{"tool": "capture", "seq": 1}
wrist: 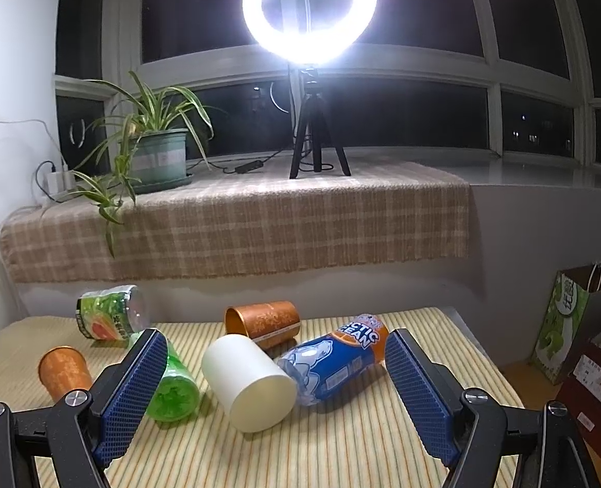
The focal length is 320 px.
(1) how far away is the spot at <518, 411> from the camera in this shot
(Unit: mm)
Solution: 65
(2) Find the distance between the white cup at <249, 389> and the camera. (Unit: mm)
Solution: 255
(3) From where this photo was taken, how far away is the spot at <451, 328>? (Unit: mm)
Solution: 416
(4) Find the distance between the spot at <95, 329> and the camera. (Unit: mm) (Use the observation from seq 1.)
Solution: 379
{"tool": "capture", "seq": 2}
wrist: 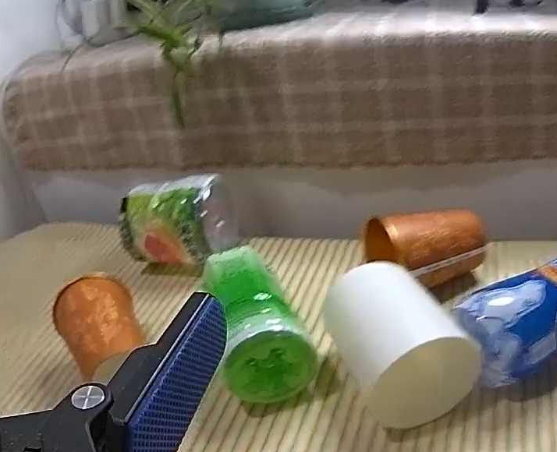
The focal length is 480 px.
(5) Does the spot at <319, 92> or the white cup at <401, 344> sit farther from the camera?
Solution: spot at <319, 92>
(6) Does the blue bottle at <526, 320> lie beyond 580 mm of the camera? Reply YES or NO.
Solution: NO
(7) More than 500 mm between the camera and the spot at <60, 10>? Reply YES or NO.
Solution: YES
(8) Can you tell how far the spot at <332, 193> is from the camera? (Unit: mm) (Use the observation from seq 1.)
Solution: 459
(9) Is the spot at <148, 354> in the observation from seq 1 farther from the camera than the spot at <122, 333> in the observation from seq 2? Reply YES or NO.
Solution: NO
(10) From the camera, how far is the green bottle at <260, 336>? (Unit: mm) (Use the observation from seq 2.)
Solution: 283
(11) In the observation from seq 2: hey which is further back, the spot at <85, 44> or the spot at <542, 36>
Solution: spot at <85, 44>
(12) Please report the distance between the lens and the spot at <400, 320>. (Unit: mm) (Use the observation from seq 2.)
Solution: 257
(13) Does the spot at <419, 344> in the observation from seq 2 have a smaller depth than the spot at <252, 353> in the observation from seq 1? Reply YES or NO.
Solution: YES
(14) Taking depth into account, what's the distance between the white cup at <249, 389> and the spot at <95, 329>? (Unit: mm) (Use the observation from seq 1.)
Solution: 281
